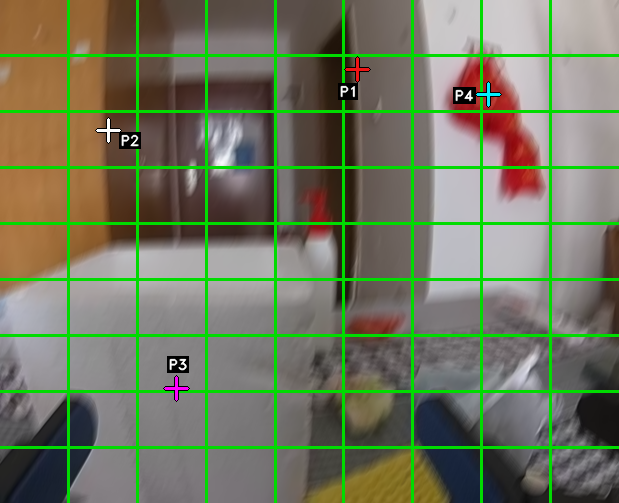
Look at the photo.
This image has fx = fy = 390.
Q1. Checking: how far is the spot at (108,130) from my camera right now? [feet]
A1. 4 feet

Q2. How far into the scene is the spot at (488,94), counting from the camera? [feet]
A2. 4 feet

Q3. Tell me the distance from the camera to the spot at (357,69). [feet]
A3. 7 feet

